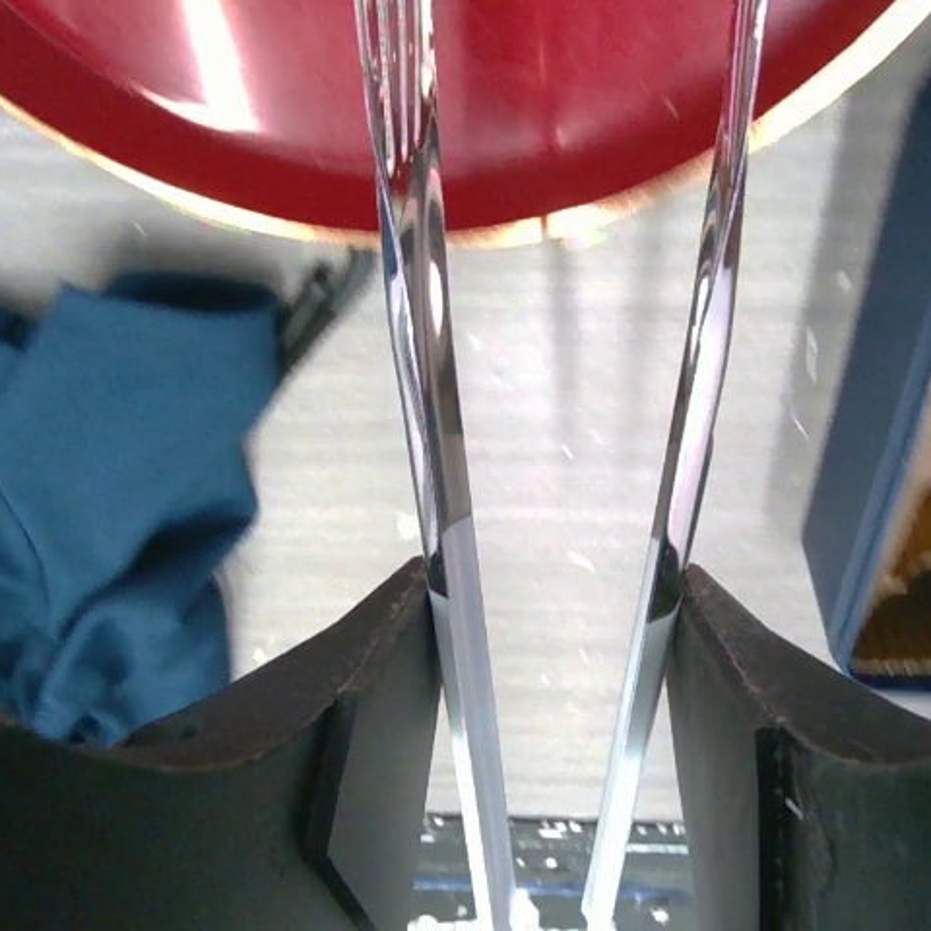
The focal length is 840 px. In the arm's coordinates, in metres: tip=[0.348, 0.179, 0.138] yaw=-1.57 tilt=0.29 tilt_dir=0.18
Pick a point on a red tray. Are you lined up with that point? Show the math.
Red tray: at (198, 92)
Where the gripper would land: (578, 302)
Offset right in the picture ≈ -0.101 m
Offset up in the picture ≈ 0.059 m
Picture right, in the arm's axes = (cos(yaw), sin(yaw)) = (cos(-1.57), sin(-1.57)) = (0.001, -1.000)
Picture up, in the arm's axes = (-sin(yaw), cos(yaw)) = (1.000, 0.001)
Move = offset right × picture right + offset up × picture up = -0.101 × (0.001, -1.000) + 0.059 × (1.000, 0.001) = (0.059, 0.101) m
Goal = tip + move = (0.348, 0.179) + (0.059, 0.101) = (0.407, 0.280) m
Distance to move = √(0.059² + 0.101²) = 0.117 m
Lined up (within 0.02 m)? 0.117 ≥ 0.02, so no
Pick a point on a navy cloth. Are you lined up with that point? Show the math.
Navy cloth: at (10, 505)
Where the gripper would land: (578, 302)
Offset right in the picture ≈ -0.182 m
Offset up in the picture ≈ -0.061 m
Picture right, in the arm's axes = (cos(yaw), sin(yaw)) = (cos(-1.57), sin(-1.57)) = (0.001, -1.000)
Picture up, in the arm's axes = (-sin(yaw), cos(yaw)) = (1.000, 0.001)
Move = offset right × picture right + offset up × picture up = -0.182 × (0.001, -1.000) + (-0.061) × (1.000, 0.001) = (-0.061, 0.182) m
Goal = tip + move = (0.348, 0.179) + (-0.061, 0.182) = (0.287, 0.361) m
Distance to move = √((-0.061)² + 0.182²) = 0.192 m
Lined up (within 0.02 m)? 0.192 ≥ 0.02, so no
